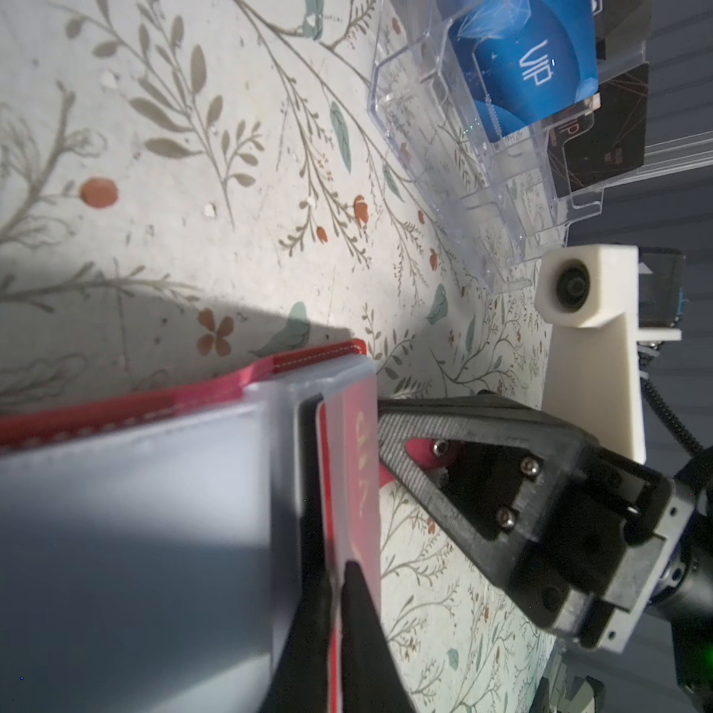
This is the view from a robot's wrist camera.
Query: If you stood in front of the camera looking at it, would the black card seen at x=604, y=150 be on your left? Format: JSON
Result: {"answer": "yes"}
Query: To separate the blue VIP card seen at x=521, y=43 from the gripper, is it good advice to move the blue VIP card seen at x=521, y=43 toward the camera image's right? Format: JSON
Result: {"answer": "yes"}
Query: Gripper yanks the blue VIP card seen at x=521, y=43 sideways, camera view: which way does it go, left or right? Format: JSON
Result: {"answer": "left"}
